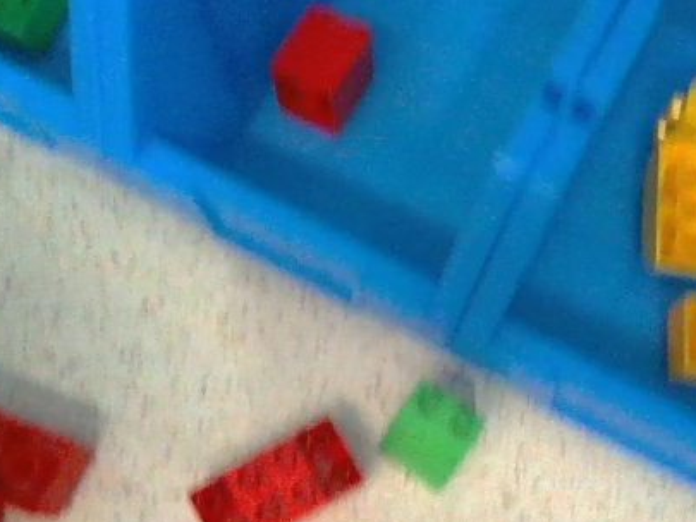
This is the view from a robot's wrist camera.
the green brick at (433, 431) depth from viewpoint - 261 mm.
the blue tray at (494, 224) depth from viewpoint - 212 mm.
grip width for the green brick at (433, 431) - 31 mm.
